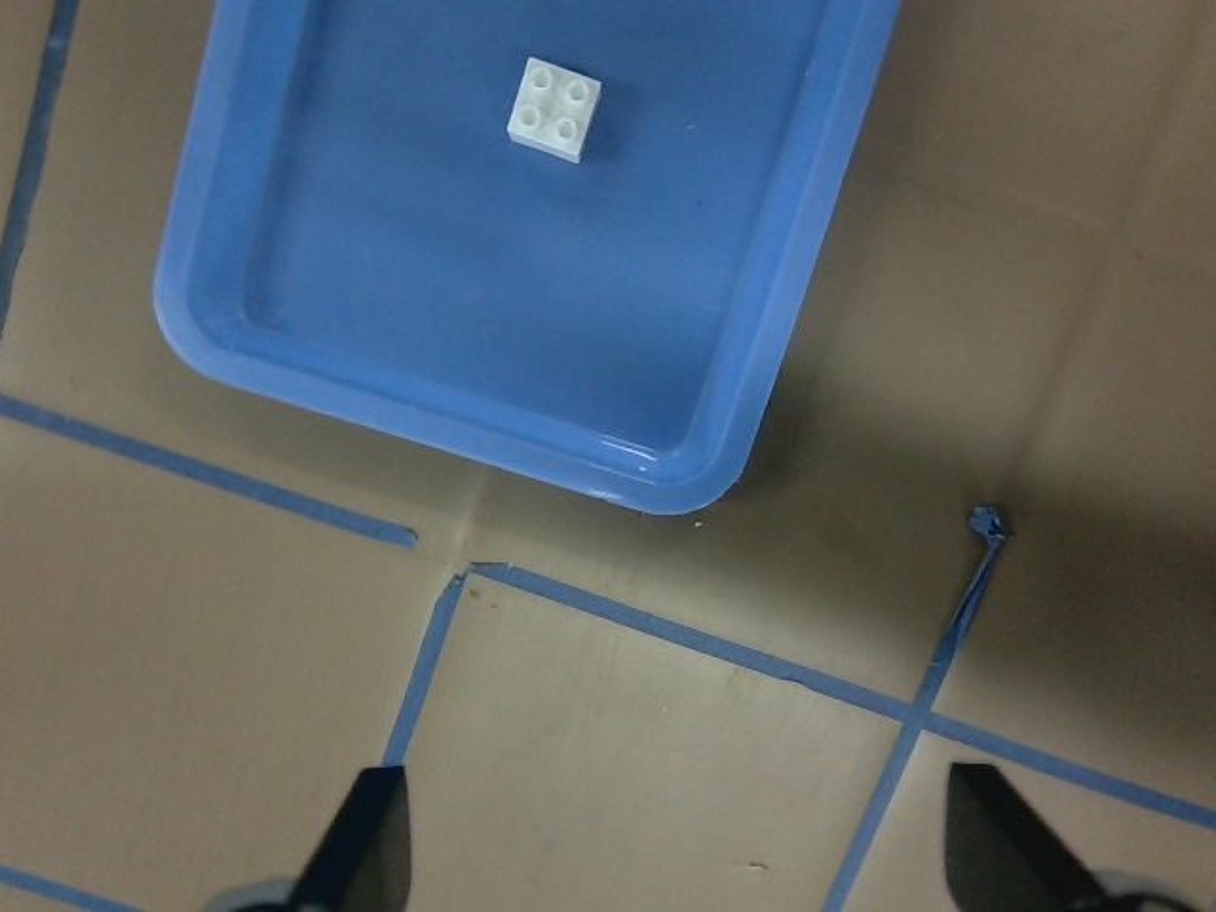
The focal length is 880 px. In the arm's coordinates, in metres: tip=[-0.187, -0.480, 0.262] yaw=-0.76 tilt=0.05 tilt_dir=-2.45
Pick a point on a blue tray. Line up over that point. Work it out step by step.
Blue tray: pixel (399, 270)
Spot straight below the gripper: (644, 508)
Error right in the picture ~ -0.111 m
Error up in the picture ~ 0.104 m
Picture right, in the arm's axes = (cos(yaw), sin(yaw)) = (cos(-0.76), sin(-0.76)) = (0.725, -0.689)
Picture up, in the arm's axes = (-sin(yaw), cos(yaw)) = (0.689, 0.725)
Move = error right * picture right + error up * picture up = -0.111 * (0.725, -0.689) + 0.104 * (0.689, 0.725) = (-0.009, 0.152) m
Goal = tip + move = (-0.187, -0.480) + (-0.009, 0.152) = (-0.196, -0.328) m
Length of the move = sqrt((-0.009)**2 + 0.152**2) = 0.152 m
Lined up before moving (within 0.02 m)? 0.152 >= 0.02, so no
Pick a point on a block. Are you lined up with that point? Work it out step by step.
Block: pixel (555, 99)
Spot straight below the gripper: (644, 508)
Error right in the picture ~ -0.037 m
Error up in the picture ~ 0.174 m
Picture right, in the arm's axes = (cos(yaw), sin(yaw)) = (cos(-0.76), sin(-0.76)) = (0.725, -0.689)
Picture up, in the arm's axes = (-sin(yaw), cos(yaw)) = (0.689, 0.725)
Move = error right * picture right + error up * picture up = -0.037 * (0.725, -0.689) + 0.174 * (0.689, 0.725) = (0.093, 0.152) m
Goal = tip + move = (-0.187, -0.480) + (0.093, 0.152) = (-0.094, -0.328) m
Length of the move = sqrt(0.093**2 + 0.152**2) = 0.178 m
Lined up (within 0.02 m)? 0.178 >= 0.02, so no
